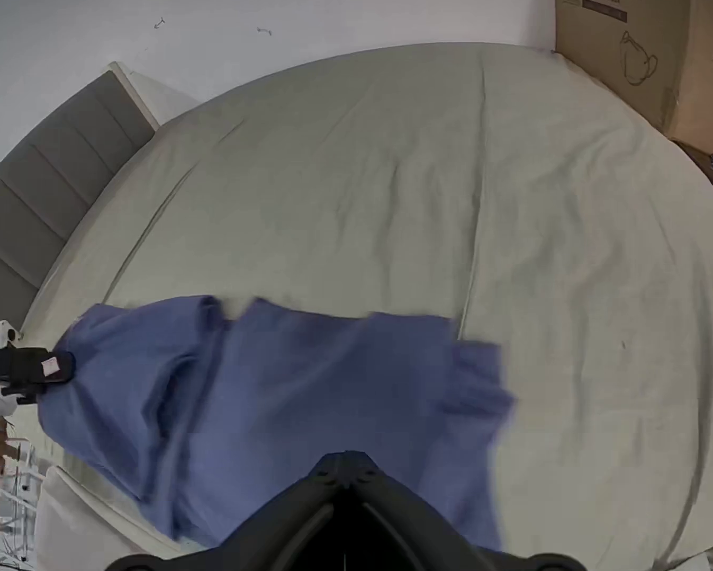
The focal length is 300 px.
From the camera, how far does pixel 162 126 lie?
0.950m

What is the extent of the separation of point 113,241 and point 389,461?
1.939 feet

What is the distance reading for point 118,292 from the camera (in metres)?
0.342

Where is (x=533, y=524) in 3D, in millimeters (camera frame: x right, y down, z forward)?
(109, 136, 119)

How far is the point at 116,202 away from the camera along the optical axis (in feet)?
1.897

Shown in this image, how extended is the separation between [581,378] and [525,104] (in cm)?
44.5

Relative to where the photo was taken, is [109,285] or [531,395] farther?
[109,285]

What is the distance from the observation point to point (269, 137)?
0.472m

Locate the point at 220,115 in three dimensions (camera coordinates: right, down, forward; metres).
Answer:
(-0.357, -0.478, 0.691)

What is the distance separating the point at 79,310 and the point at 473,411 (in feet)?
1.873

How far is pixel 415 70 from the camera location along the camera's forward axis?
1.824 ft

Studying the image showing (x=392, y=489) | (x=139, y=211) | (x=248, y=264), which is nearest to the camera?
(x=392, y=489)

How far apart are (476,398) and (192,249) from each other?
0.348 meters

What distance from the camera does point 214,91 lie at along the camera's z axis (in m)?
0.915

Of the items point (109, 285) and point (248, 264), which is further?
point (109, 285)

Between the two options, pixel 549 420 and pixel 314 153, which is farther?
pixel 314 153

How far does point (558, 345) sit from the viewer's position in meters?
0.181

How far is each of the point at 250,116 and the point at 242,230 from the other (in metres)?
0.421

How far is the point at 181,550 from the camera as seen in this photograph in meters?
0.144

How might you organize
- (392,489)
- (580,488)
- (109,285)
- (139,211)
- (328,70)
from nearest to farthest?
1. (392,489)
2. (580,488)
3. (109,285)
4. (139,211)
5. (328,70)

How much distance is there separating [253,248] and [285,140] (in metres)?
0.244

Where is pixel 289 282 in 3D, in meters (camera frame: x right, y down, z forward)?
(-0.060, -0.003, 0.265)

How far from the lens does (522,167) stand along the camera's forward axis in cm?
29.7
